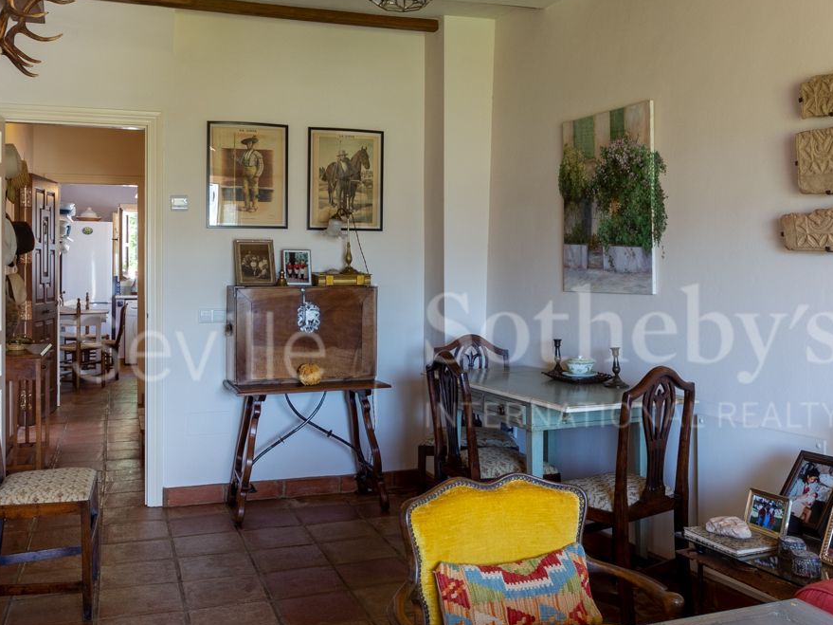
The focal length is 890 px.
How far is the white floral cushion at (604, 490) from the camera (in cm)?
387.7
